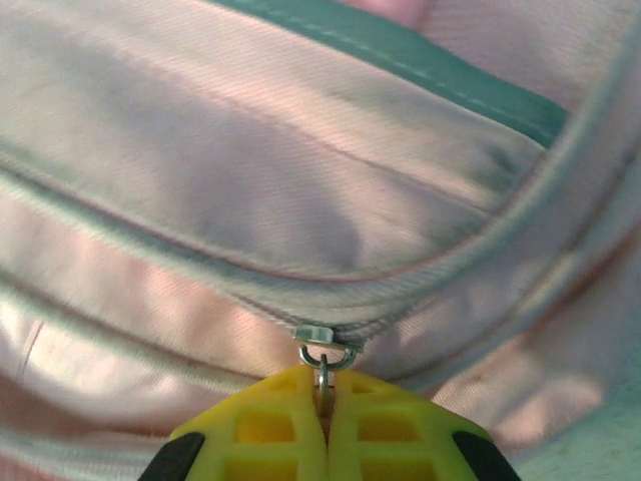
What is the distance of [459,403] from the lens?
10.8 cm

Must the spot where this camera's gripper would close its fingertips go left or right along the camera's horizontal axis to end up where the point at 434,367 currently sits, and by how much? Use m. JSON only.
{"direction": "right", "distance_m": 0.028}

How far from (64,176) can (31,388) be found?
0.06 meters

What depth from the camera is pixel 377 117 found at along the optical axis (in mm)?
95

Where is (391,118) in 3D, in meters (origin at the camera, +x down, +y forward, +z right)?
(-0.030, 0.095, 0.017)

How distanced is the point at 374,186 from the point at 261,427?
0.06m

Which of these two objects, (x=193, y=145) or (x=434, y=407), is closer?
(x=434, y=407)

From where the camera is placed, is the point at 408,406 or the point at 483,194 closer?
the point at 408,406

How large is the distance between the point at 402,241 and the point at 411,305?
1.6cm

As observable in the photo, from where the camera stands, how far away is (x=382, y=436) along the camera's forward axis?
0.07 metres

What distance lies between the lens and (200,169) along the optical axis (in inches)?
3.79

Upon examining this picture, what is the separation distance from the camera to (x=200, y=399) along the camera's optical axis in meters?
0.11

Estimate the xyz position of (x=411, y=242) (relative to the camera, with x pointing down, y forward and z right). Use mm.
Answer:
(-1, 92, 21)

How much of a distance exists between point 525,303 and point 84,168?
0.386 feet

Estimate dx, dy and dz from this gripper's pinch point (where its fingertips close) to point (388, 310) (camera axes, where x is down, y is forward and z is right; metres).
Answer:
(-0.019, 0.002, 0.015)

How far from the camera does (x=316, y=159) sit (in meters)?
0.10

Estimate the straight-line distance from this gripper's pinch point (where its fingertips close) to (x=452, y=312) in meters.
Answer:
0.04

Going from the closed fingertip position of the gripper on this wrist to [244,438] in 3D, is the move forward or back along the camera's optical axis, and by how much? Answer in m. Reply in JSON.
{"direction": "back", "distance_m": 0.024}

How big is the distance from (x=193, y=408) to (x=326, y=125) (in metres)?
0.08

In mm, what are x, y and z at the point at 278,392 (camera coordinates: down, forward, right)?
(30, 78, -9)

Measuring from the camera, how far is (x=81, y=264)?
0.341 ft

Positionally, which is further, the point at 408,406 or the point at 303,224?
the point at 303,224

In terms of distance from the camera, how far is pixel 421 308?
0.10 metres

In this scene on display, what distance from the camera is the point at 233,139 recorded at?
98mm

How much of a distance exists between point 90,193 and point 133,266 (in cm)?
2.1
